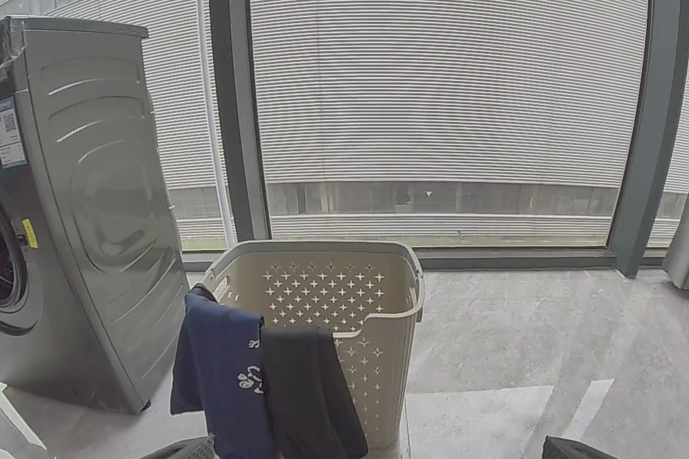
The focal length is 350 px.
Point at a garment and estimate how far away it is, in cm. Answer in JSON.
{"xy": [321, 439], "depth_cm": 53.4}
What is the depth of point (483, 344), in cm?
95.1
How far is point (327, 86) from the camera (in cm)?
109.9
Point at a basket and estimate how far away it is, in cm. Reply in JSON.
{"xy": [361, 291], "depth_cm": 75.8}
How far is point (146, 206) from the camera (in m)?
0.748
